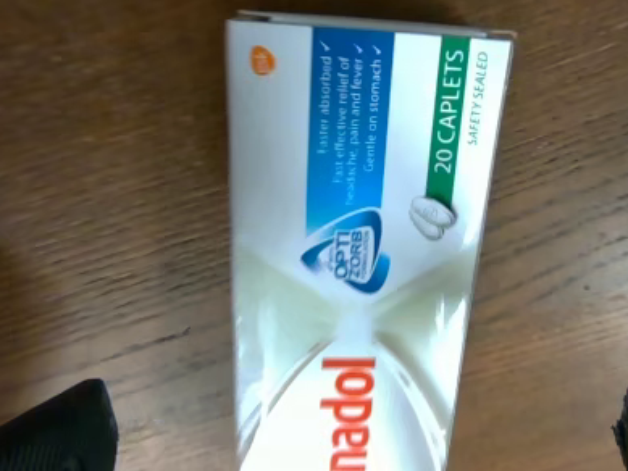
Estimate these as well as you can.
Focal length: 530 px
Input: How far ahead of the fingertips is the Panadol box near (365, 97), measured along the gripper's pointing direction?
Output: 0.025 metres
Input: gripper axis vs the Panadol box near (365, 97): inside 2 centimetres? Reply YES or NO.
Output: NO
